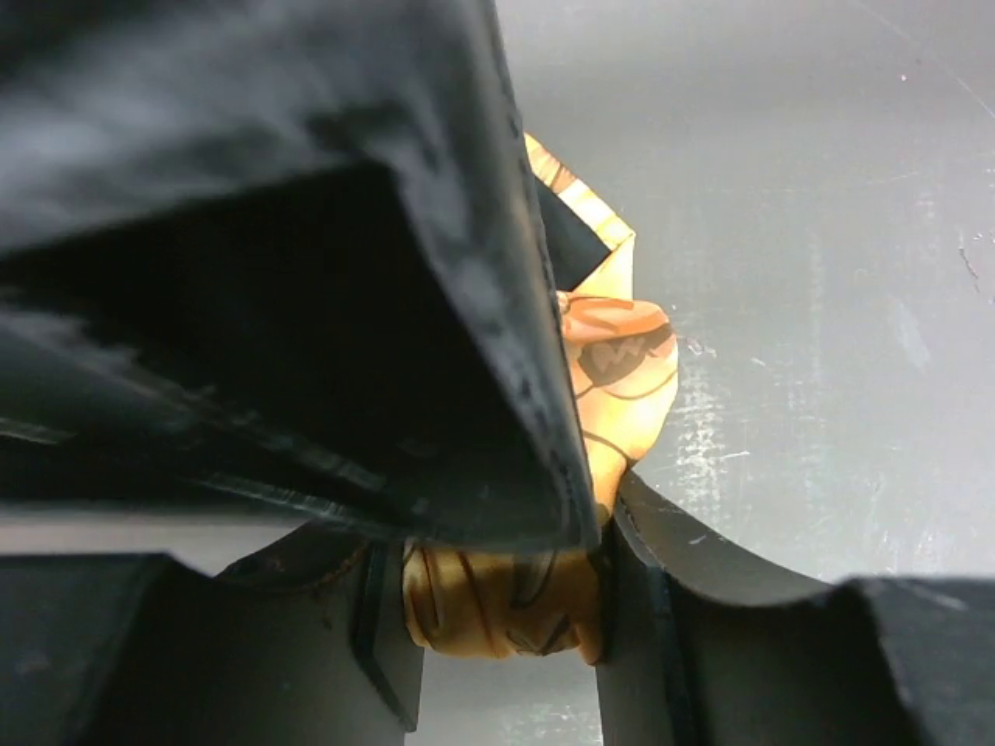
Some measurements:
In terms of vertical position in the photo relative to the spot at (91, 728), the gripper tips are further up.
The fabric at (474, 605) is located 56 millimeters from the end effector's fingertips.
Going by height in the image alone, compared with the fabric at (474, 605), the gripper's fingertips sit higher.
